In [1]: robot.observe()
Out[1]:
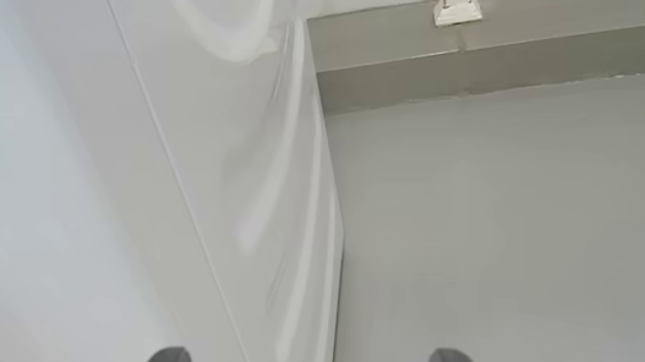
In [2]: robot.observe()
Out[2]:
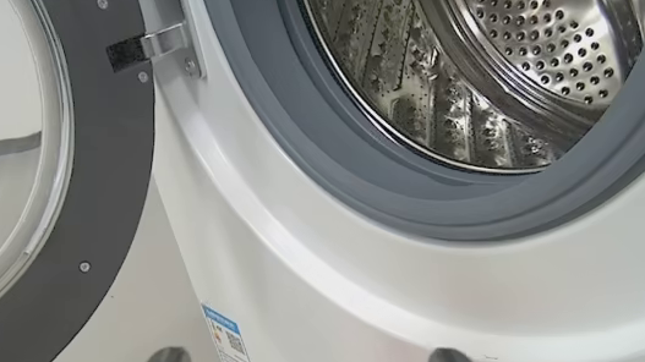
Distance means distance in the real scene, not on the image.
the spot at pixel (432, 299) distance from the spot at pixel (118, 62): 0.29 meters
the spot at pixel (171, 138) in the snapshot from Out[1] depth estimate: 0.24 meters
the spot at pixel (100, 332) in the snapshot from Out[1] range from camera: 0.22 meters
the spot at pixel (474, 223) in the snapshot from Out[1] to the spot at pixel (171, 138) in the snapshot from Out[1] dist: 0.54 meters
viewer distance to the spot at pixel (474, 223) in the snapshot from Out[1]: 0.72 meters
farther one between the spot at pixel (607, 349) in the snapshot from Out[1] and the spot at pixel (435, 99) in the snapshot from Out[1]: the spot at pixel (435, 99) in the snapshot from Out[1]
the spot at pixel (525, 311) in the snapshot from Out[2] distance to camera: 0.37 meters
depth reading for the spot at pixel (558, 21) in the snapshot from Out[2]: 0.67 meters
